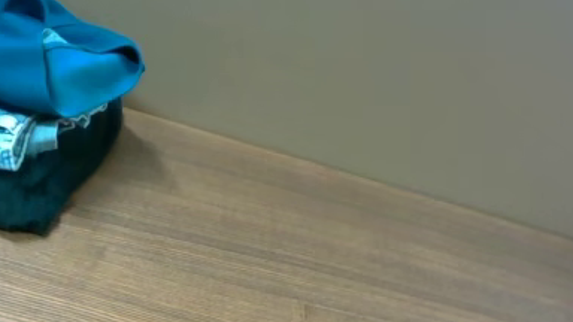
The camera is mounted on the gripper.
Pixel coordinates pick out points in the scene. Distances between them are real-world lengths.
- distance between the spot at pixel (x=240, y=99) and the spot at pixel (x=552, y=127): 38.2cm
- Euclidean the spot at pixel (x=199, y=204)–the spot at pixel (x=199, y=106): 18.2cm
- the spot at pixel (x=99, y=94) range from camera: 39.8cm
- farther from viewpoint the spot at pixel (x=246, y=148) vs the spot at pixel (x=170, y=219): the spot at pixel (x=246, y=148)
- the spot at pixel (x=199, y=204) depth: 46.5cm
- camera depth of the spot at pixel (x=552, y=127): 63.8cm
